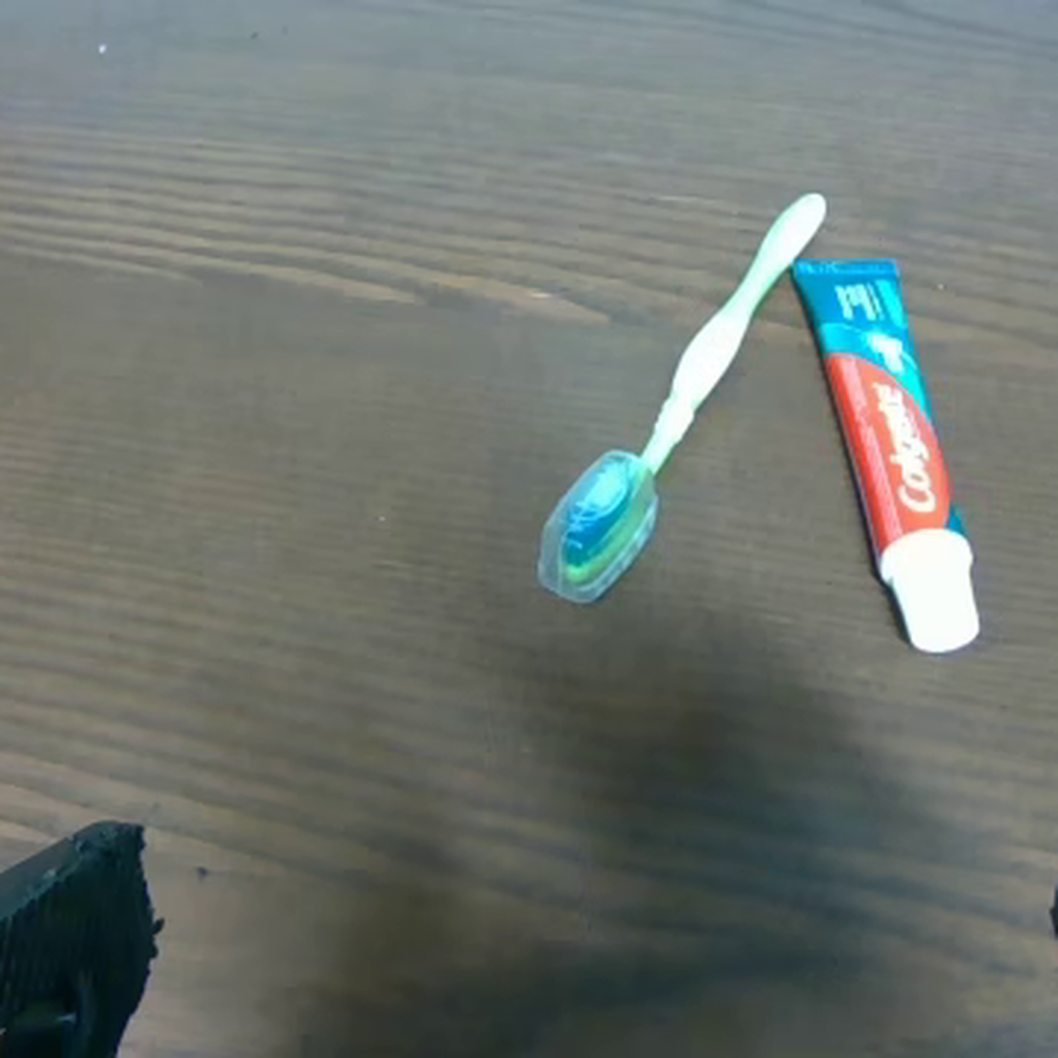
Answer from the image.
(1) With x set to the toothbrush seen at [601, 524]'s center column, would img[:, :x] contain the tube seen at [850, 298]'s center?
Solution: No
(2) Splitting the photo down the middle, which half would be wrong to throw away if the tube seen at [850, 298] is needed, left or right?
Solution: Right
